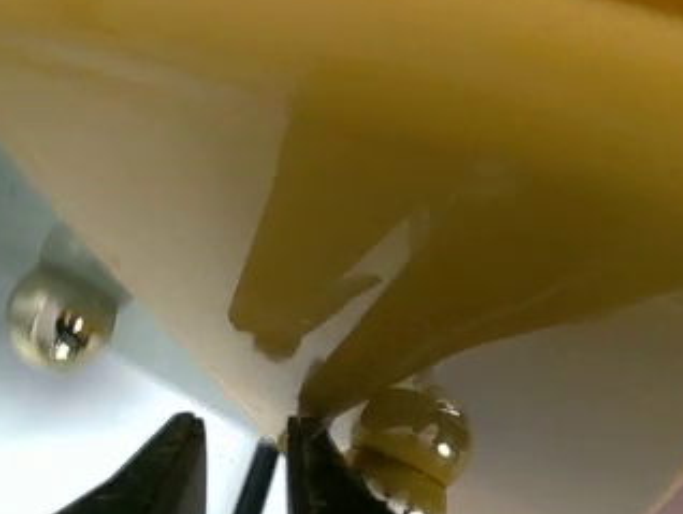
**Estimate the distance from the camera to point 480,48.
A: 0.07 m B: 0.10 m**
A

**Estimate how far from the lens point 626,351 is.
A: 0.09 m B: 0.16 m C: 0.05 m D: 0.27 m**
A

**How far into the scene is point 559,332, counting from the camera?
A: 0.09 m B: 0.43 m C: 0.04 m D: 0.20 m**
A

**Is point 110,16 out past 0.2 m from the camera?
A: No B: Yes**
A

**depth of point 177,437
A: 0.19 m B: 0.13 m**
B

**Which lies at the greater depth: point 71,484 or point 286,373?
A: point 286,373 B: point 71,484**
B

**If you measured straight from point 177,437 to point 286,373 with a ruler, what would you get?
A: 0.02 m B: 0.04 m**
A

